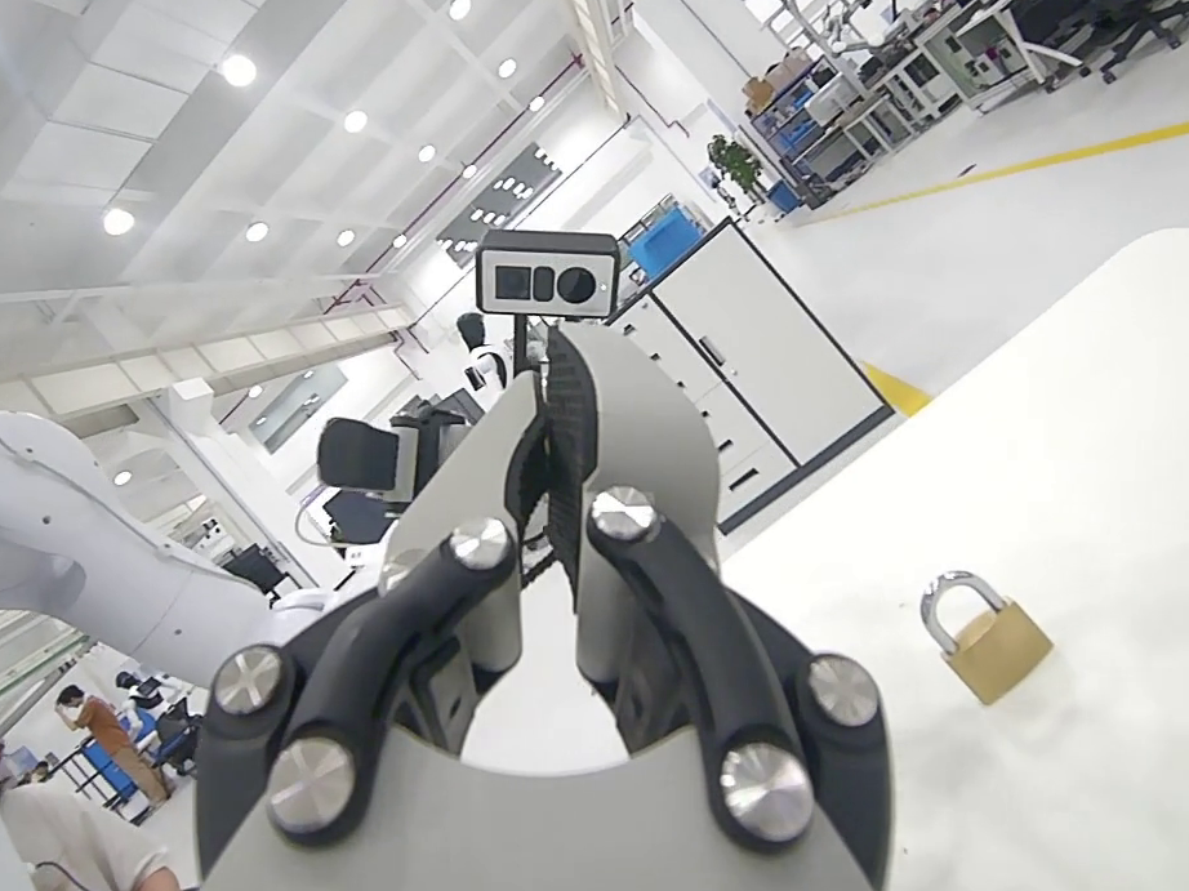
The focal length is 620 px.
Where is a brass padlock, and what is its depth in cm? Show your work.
Location: (985, 640)
Edge pixels: (943, 661), (1011, 600)
Size in pixels = √((1011 − 943)² + (661 − 600)²) = 91 px
Physical size ≈ 4.3 cm
Depth = focal length × physical size / size in pixels = 620 × 4.3 / 91 = 29.3 cm
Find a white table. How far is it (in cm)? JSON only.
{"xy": [1170, 442], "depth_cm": 31.2}
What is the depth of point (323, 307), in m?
7.250
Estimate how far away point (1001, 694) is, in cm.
27.8
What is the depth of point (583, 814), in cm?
6.4
